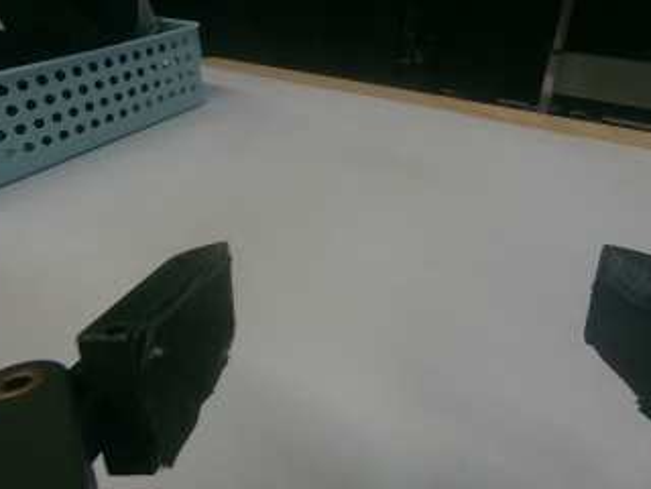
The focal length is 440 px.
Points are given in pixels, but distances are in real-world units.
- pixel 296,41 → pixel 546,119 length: 4.8 feet.
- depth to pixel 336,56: 6.0 feet.
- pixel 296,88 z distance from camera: 1.8 feet.
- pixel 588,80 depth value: 4.9 feet.
